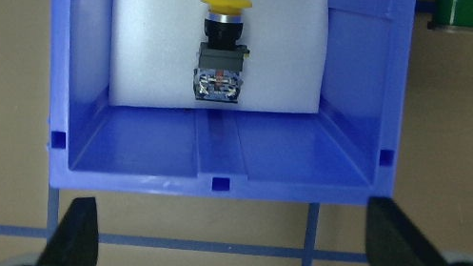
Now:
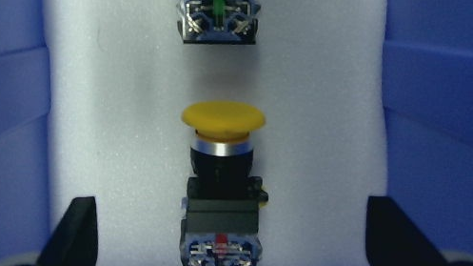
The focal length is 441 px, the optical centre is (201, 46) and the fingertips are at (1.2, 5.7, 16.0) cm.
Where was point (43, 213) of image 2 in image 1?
[106, 57]
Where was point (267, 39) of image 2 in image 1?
out of view
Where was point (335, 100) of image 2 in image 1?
[298, 1]
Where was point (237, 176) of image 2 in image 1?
[232, 37]
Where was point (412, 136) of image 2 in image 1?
[342, 23]
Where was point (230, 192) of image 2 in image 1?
[227, 46]
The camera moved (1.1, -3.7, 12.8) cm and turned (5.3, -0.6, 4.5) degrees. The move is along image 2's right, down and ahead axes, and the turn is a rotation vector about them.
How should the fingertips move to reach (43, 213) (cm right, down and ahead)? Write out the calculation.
Same point in image 1: (106, 57)
Lens distortion: small
Without the rotation = (106, 57) rotated by (-5.3, 0.6, -4.5) degrees = (113, 105)
Disparity in y = 105 − 213 = -108 px
Pixels from centre = 105 − 46 = 59 px
Depth = (focal length × move down − pixels from centre × move ahead) / disparity = (441 × (-3.7) − 59 × 12.8) / (-108) = (-1631.7 − 755.2) / (-108) = -2386.9 / (-108) = 22.1 cm
Right of the camera = (x − centre x) × depth / focal length = (43 − 201) × 22.1 / 441 = -7.9 cm
Down from the camera = (y − centre y) × depth / focal length = (213 − 46) × 22.1 / 441 = 8.4 cm
From the fingertips = (right, down, depth) − fingertips = (-7.9, 8.4, 22.1) − (1.2, 5.7, 16.0) = (-9.1, 2.7, 6.1) cm
Between the fingers? no
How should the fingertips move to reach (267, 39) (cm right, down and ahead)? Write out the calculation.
Same point in image 1: out of view, so can't triangulate
Estimated depth ≈ 22.3 cm
Right of the camera = (x − centre x) × depth / focal length = (267 − 201) × 22.3 / 441 = 3.3 cm
Down from the camera = (y − centre y) × depth / focal length = (39 − 46) × 22.3 / 441 = -0.4 cm
From the fingertips = (right, down, depth) − fingertips = (3.3, -0.4, 22.3) − (1.2, 5.7, 16.0) = (2.1, -6.1, 6.3) cm
Between the fingers? no
